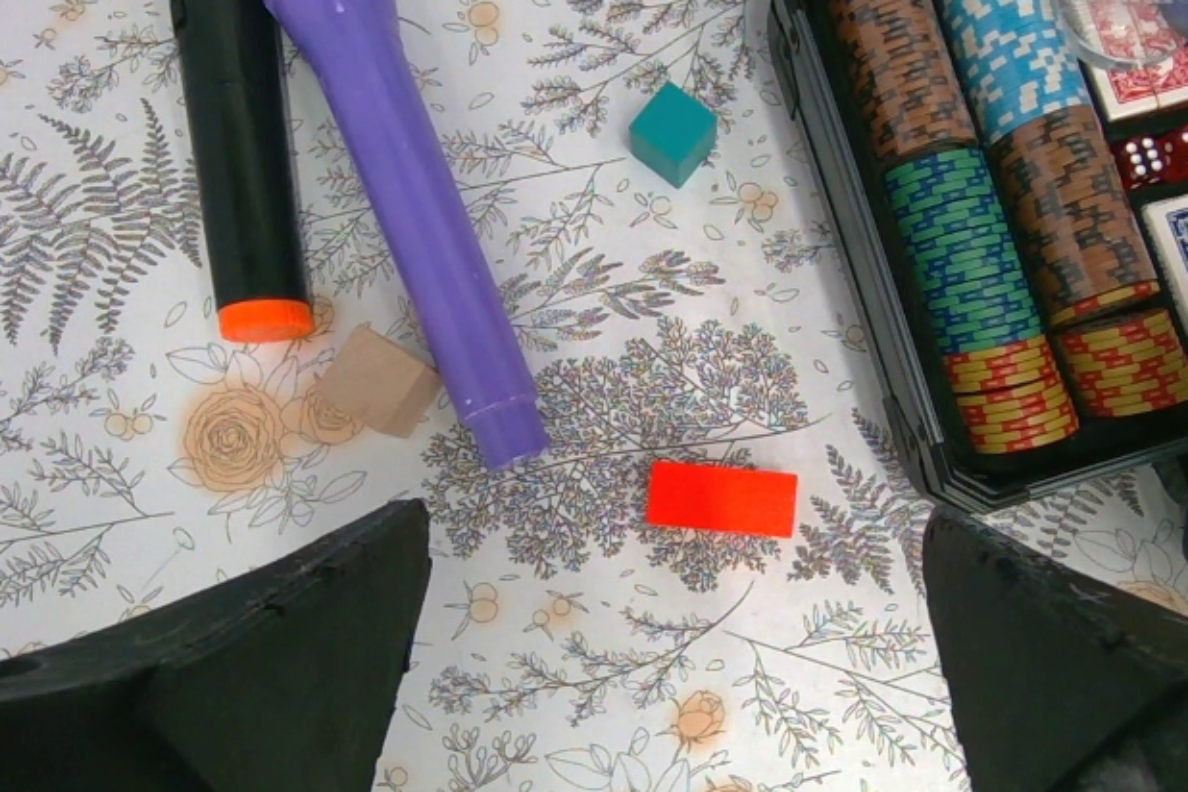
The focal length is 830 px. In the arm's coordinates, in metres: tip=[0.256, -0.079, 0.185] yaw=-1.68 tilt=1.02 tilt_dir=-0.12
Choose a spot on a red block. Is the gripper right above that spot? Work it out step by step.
Red block: pixel (725, 500)
Where the gripper would land: (671, 527)
Offset right in the picture ≈ 0.020 m
Offset up in the picture ≈ 0.010 m
Picture right, in the arm's axes = (cos(yaw), sin(yaw)) = (cos(-1.68), sin(-1.68)) = (-0.109, -0.994)
Picture up, in the arm's axes = (-sin(yaw), cos(yaw)) = (0.994, -0.109)
Move = offset right * picture right + offset up * picture up = 0.020 * (-0.109, -0.994) + 0.010 * (0.994, -0.109) = (0.008, -0.021) m
Goal = tip + move = (0.256, -0.079) + (0.008, -0.021) = (0.264, -0.100) m
Distance to move = sqrt(0.008^2 + (-0.021)^2) = 0.022 m
Lined up (within 0.02 m)? 0.022 >= 0.02, so no
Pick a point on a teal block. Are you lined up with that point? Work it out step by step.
Teal block: pixel (673, 127)
Where the gripper would land: (671, 527)
Offset right in the picture ≈ 0.000 m
Offset up in the picture ≈ 0.152 m
Picture right, in the arm's axes = (cos(yaw), sin(yaw)) = (cos(-1.68), sin(-1.68)) = (-0.109, -0.994)
Picture up, in the arm's axes = (-sin(yaw), cos(yaw)) = (0.994, -0.109)
Move = offset right * picture right + offset up * picture up = 0.000 * (-0.109, -0.994) + 0.152 * (0.994, -0.109) = (0.151, -0.017) m
Goal = tip + move = (0.256, -0.079) + (0.151, -0.017) = (0.407, -0.096) m
Distance to move = sqrt(0.151^2 + (-0.017)^2) = 0.152 m
Lined up (within 0.02 m)? 0.152 >= 0.02, so no
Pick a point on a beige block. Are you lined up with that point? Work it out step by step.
Beige block: pixel (379, 385)
Where the gripper would land: (671, 527)
Offset right in the picture ≈ -0.106 m
Offset up in the picture ≈ 0.052 m
Picture right, in the arm's axes = (cos(yaw), sin(yaw)) = (cos(-1.68), sin(-1.68)) = (-0.109, -0.994)
Picture up, in the arm's axes = (-sin(yaw), cos(yaw)) = (0.994, -0.109)
Move = offset right * picture right + offset up * picture up = -0.106 * (-0.109, -0.994) + 0.052 * (0.994, -0.109) = (0.063, 0.100) m
Goal = tip + move = (0.256, -0.079) + (0.063, 0.100) = (0.319, 0.021) m
Distance to move = sqrt(0.063^2 + 0.100^2) = 0.118 m
Lined up (within 0.02 m)? 0.118 >= 0.02, so no
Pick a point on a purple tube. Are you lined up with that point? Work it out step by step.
Purple tube: pixel (345, 50)
Where the gripper would land: (671, 527)
Offset right in the picture ≈ -0.122 m
Offset up in the picture ≈ 0.176 m
Picture right, in the arm's axes = (cos(yaw), sin(yaw)) = (cos(-1.68), sin(-1.68)) = (-0.109, -0.994)
Picture up, in the arm's axes = (-sin(yaw), cos(yaw)) = (0.994, -0.109)
Move = offset right * picture right + offset up * picture up = -0.122 * (-0.109, -0.994) + 0.176 * (0.994, -0.109) = (0.188, 0.102) m
Goal = tip + move = (0.256, -0.079) + (0.188, 0.102) = (0.444, 0.023) m
Distance to move = sqrt(0.188^2 + 0.102^2) = 0.214 m
Lined up (within 0.02 m)? 0.214 >= 0.02, so no
